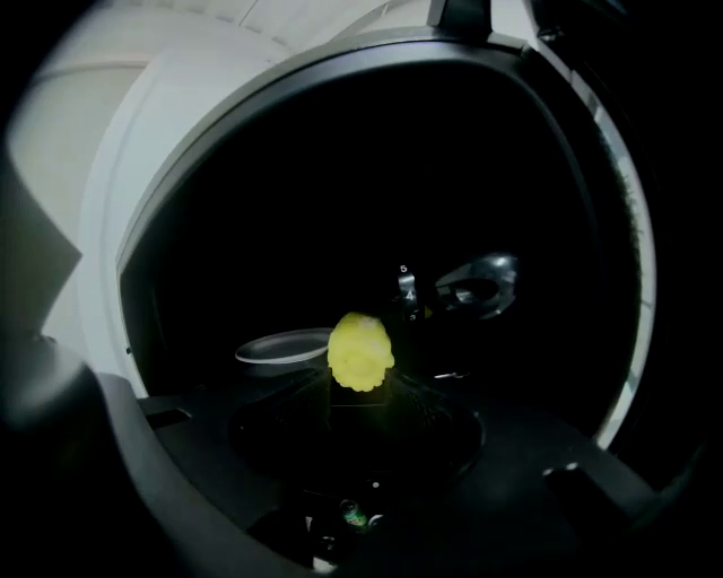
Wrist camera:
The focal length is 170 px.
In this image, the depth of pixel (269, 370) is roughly 0.17 metres.
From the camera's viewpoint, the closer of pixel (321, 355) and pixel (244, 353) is pixel (321, 355).
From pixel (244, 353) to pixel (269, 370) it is 0.08 metres.
